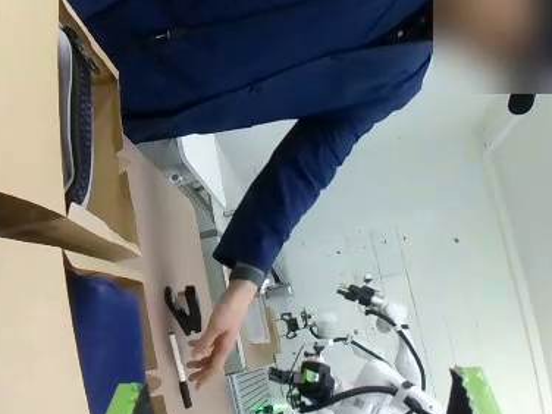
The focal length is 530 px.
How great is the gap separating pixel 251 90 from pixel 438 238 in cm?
303.1

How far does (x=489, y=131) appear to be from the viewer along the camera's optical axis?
358.1cm

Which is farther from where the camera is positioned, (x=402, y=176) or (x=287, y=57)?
(x=402, y=176)

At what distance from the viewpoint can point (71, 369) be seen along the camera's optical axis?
1.159 feet

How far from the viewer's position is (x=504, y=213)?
11.491 feet

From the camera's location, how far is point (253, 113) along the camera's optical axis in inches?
33.96

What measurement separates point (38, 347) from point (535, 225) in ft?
10.634

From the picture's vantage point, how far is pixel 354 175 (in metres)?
3.796

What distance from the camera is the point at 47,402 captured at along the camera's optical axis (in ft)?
1.037

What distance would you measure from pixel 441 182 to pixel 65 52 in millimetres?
3524

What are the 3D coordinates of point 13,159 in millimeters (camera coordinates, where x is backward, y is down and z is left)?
(-352, -36, 189)

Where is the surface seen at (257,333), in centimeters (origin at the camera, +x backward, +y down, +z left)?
(-237.5, 57.5, 8.5)

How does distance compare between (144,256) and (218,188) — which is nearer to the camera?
(144,256)

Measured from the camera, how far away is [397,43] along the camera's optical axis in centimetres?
78.3

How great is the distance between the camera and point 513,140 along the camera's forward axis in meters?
3.203

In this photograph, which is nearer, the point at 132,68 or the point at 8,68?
the point at 8,68

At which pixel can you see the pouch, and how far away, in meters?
(106, 338), 0.412 meters

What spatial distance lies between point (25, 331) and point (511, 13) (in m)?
0.753
